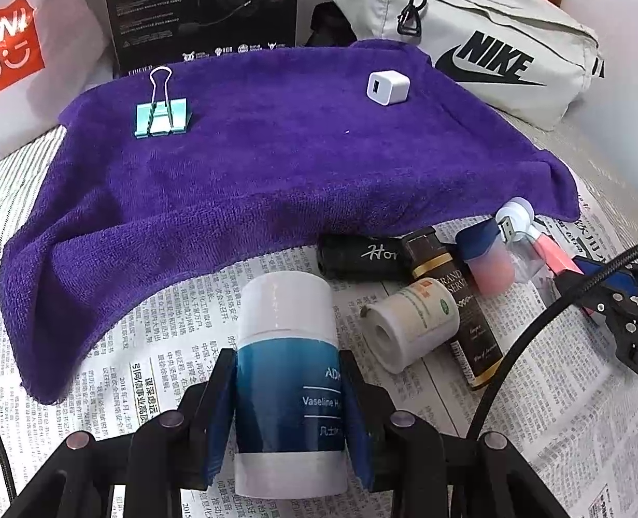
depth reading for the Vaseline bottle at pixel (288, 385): 8.6cm
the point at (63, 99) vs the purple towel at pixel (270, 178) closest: The purple towel at pixel (270, 178)
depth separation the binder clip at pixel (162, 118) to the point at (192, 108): 3.1cm
